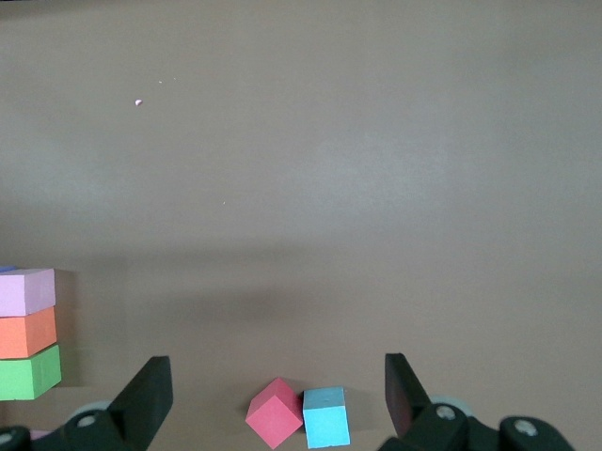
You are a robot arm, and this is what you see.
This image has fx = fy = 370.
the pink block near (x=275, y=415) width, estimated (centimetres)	7.6
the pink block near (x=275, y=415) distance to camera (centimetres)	51.7
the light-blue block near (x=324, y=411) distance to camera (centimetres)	51.8
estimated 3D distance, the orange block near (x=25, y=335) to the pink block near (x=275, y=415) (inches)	14.8
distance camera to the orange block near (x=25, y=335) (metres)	0.517
